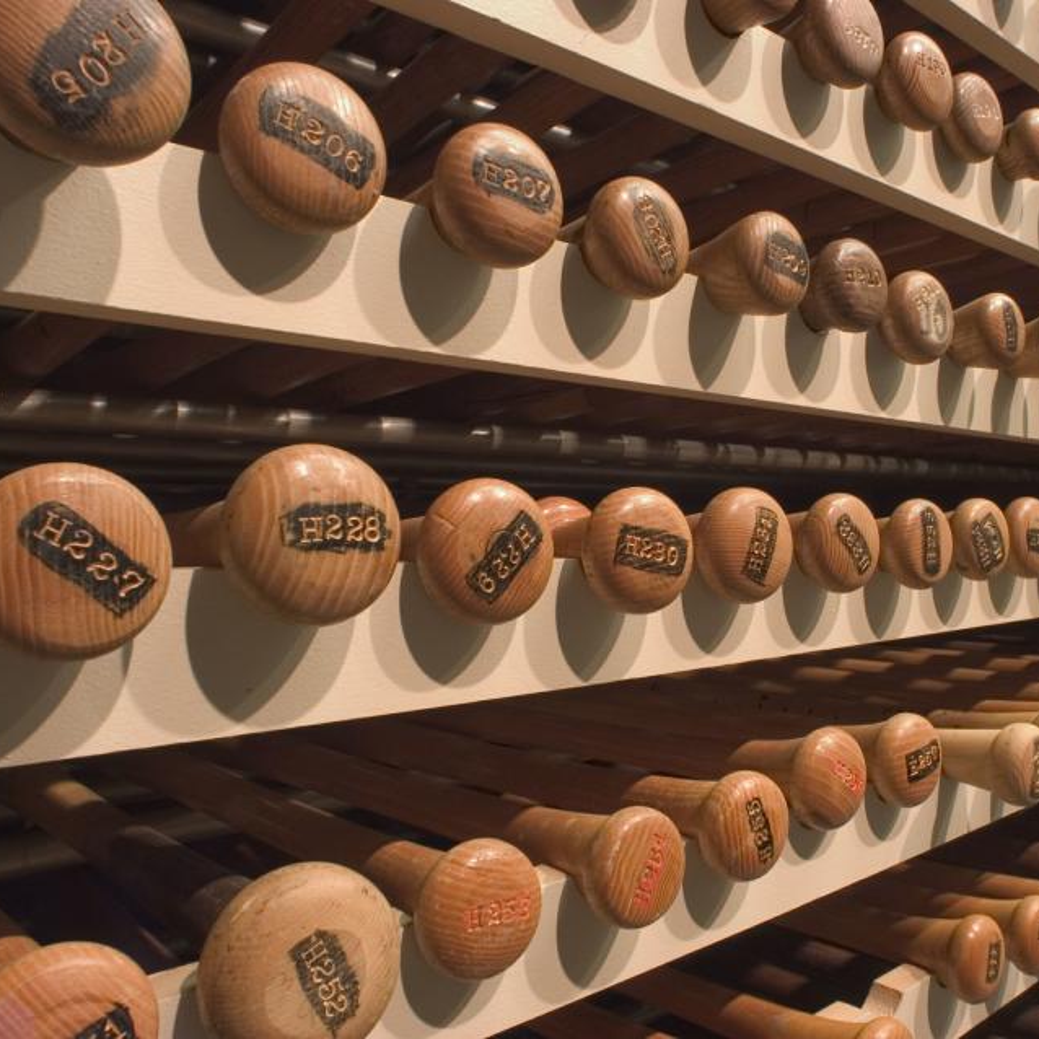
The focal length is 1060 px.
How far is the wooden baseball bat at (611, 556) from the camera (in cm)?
48.0
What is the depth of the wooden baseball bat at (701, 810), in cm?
57.7
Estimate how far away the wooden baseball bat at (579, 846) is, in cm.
50.7
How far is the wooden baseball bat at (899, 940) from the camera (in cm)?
72.3
